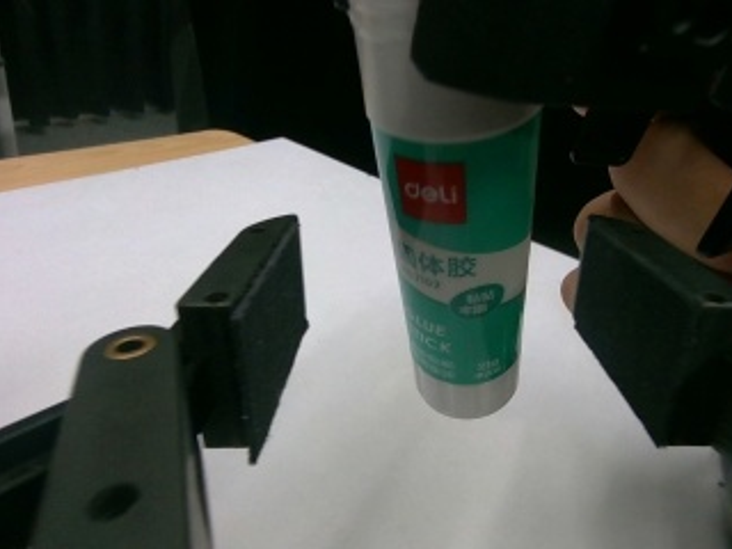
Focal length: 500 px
Report the point-to-point distance between the glue stick at (458,216) and the point at (312,520).
About 6.5 inches.
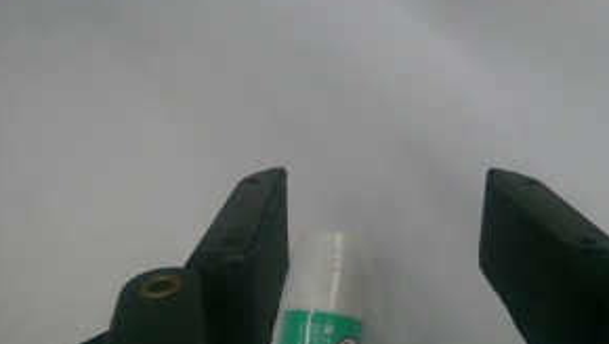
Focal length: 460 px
Report the point-to-point distance between the point at (129,200) and the glue stick at (322,340).
About 3.7 inches.
